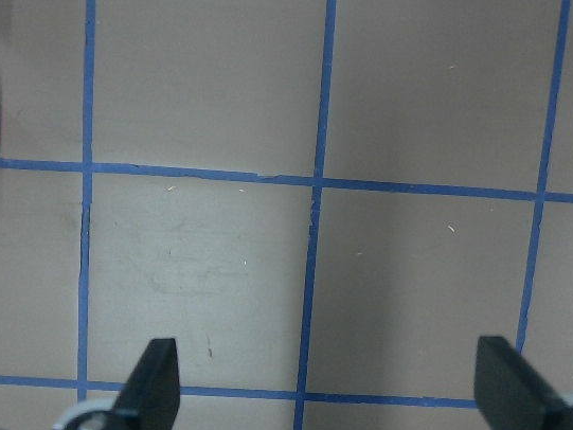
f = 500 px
How far does the camera sit from pixel (x=406, y=30)? Use inches. Digits only.
20
Depth of pixel (x=55, y=301) from the viewer? Use inches. Digits only.
21
What's the depth of pixel (x=190, y=61) in this frame? Use inches. Digits only.
20
